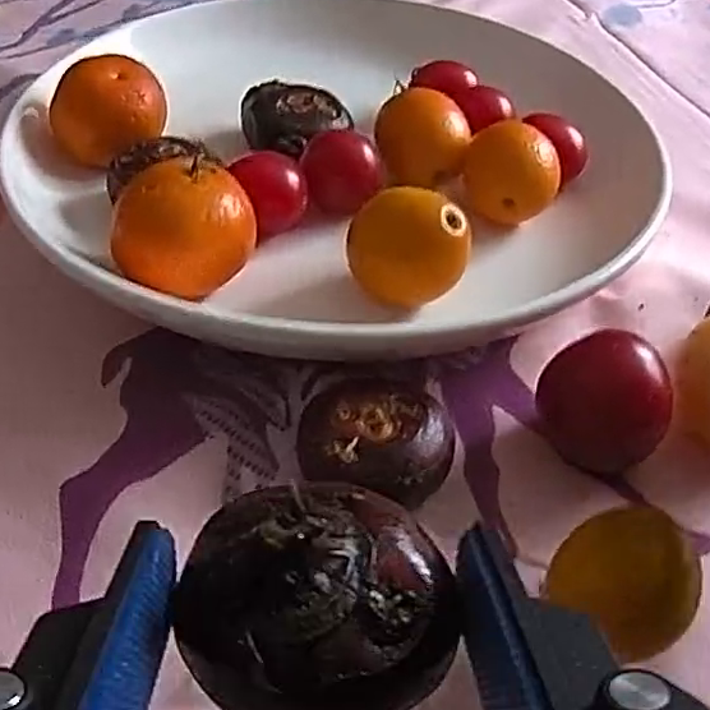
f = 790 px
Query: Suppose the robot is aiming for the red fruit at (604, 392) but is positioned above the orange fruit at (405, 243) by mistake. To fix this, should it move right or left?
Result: right
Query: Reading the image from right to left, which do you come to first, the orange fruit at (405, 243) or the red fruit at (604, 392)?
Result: the red fruit
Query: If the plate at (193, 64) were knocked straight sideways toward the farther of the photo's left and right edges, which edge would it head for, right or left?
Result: right
